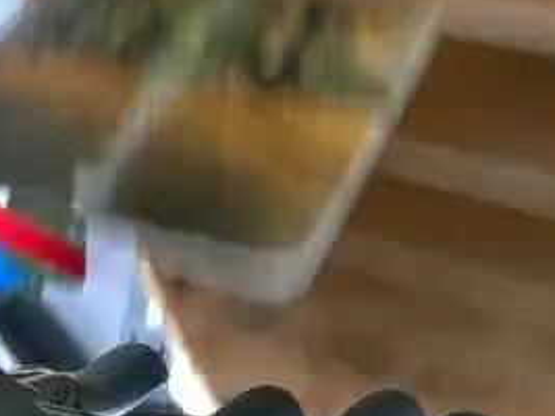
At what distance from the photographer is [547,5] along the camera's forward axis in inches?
3.88

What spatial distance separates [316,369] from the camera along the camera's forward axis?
20.2 centimetres

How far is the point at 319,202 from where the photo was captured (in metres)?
0.090

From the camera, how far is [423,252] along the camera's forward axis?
14.8cm

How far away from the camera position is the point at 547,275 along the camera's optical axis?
0.460ft

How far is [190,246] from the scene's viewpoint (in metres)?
0.089

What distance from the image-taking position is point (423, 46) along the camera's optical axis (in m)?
0.103

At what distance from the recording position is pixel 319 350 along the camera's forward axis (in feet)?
0.651

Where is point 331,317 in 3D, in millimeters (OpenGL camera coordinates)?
(11, -23, -192)

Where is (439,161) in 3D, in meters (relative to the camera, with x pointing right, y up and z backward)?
(0.022, 0.007, -0.125)

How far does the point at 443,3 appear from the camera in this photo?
103 millimetres
